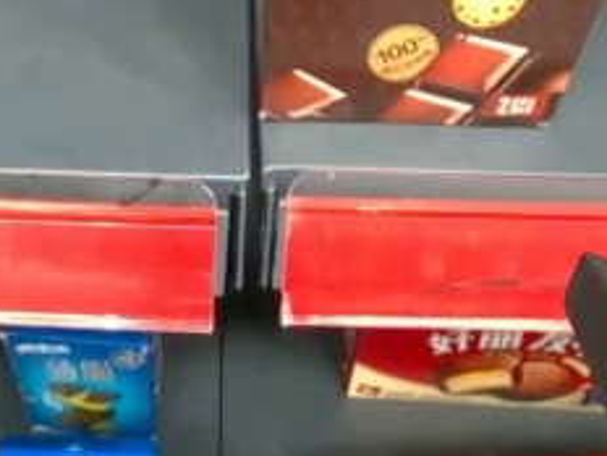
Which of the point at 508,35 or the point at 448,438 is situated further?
the point at 448,438

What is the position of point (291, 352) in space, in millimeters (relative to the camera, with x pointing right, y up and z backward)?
(-12, -106, -725)

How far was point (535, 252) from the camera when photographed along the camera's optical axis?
0.274m

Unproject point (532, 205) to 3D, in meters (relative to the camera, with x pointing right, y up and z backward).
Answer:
(0.067, 0.006, -0.270)

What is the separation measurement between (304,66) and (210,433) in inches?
18.43

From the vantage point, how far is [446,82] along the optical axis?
26.9 centimetres

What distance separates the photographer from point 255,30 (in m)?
0.308

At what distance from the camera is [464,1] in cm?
24.8

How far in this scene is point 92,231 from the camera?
25.2 centimetres

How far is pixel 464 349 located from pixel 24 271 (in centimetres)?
47.5

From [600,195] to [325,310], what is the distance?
90 mm

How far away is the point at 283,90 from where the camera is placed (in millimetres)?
268

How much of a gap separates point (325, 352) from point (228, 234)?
476 mm

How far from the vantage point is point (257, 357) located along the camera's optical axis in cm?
72.0

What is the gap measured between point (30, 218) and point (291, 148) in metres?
0.083

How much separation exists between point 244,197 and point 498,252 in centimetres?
8.0

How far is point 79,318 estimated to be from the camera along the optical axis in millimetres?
266

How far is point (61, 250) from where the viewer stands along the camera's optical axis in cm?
25.4

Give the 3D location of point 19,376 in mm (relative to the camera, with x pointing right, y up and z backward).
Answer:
(-197, -102, -566)

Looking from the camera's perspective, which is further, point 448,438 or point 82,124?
point 448,438
